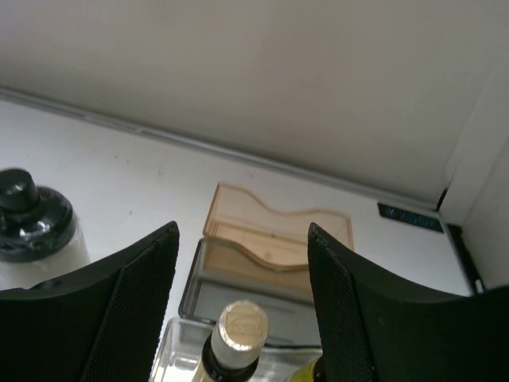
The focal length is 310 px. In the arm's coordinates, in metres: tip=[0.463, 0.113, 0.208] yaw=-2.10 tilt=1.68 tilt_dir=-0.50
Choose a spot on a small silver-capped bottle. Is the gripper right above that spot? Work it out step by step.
Small silver-capped bottle: pixel (239, 329)
Spot straight below the gripper: (202, 362)
Gap right in the picture ≈ 0.008 m
Gap up in the picture ≈ -0.030 m (measured parallel to the ground, though from here the point appears above the landing spot)
Picture right, in the arm's axes = (cos(yaw), sin(yaw)) = (cos(-2.10), sin(-2.10)) = (-0.505, -0.863)
Picture up, in the arm's axes = (-sin(yaw), cos(yaw)) = (0.863, -0.505)
Move = gap right * picture right + gap up * picture up = 0.008 * (-0.505, -0.863) + (-0.030) * (0.863, -0.505) = (-0.030, 0.008) m
Target = tip + move = (0.463, 0.113) + (-0.030, 0.008) = (0.433, 0.121) m
Length of the move = sqrt((-0.030)^2 + 0.008^2) = 0.031 m
Lined up (within 0.02 m)? 0.031 >= 0.02, so no
